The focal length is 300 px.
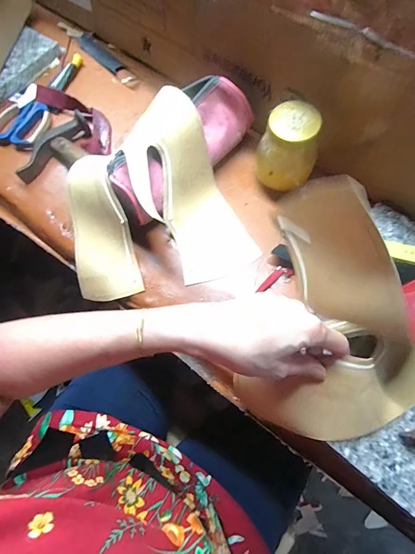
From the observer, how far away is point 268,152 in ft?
1.156

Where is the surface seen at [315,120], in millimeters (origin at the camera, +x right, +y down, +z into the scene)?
(115, -166, 323)

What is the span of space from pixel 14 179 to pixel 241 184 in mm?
314

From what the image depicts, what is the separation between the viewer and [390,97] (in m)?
0.329

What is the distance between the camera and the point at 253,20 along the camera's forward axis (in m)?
0.336

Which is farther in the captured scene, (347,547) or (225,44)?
(347,547)

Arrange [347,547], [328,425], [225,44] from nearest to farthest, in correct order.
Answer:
[328,425], [225,44], [347,547]

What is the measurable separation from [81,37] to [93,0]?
0.060 meters

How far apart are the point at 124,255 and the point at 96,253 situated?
1.59 inches

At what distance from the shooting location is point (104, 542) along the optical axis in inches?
8.38

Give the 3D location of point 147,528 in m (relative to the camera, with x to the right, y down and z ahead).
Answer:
(-0.051, 0.212, 0.257)

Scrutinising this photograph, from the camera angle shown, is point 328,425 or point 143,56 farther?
point 143,56

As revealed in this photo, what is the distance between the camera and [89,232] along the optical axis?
37.5 centimetres

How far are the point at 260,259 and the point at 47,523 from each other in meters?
0.302

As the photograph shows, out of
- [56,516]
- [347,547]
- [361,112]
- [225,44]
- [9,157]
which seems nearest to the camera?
[56,516]

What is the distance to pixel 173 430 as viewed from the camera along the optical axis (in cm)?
51.1

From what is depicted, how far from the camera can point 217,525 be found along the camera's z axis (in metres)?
0.373

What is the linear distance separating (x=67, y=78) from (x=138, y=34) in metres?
0.131

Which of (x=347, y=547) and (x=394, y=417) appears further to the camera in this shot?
(x=347, y=547)

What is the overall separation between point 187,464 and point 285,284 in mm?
276

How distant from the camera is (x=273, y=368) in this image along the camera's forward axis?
0.751 ft

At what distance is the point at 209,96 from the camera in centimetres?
37.4

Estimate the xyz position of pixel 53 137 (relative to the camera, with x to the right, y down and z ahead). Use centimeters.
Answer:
(-21.3, -19.4, 42.1)
